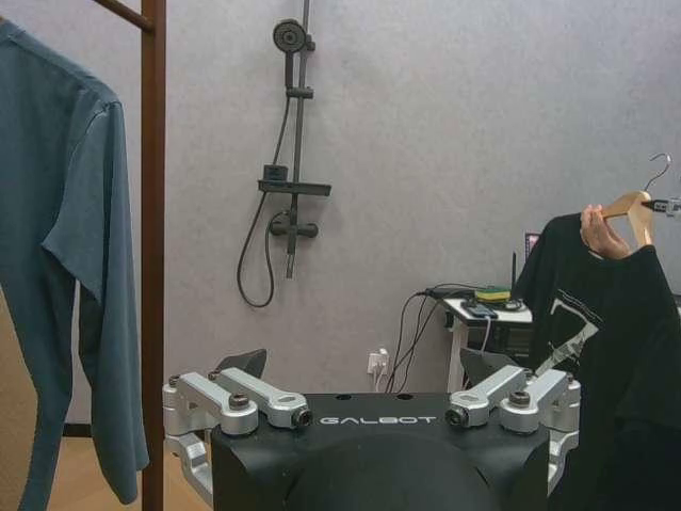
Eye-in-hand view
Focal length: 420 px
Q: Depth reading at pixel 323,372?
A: roughly 1.82 m
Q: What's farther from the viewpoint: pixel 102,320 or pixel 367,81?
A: pixel 367,81
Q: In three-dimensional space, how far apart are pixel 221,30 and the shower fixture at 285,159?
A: roughly 0.55 m
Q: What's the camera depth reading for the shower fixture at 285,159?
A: roughly 1.71 m
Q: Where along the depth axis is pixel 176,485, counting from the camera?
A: roughly 1.53 m
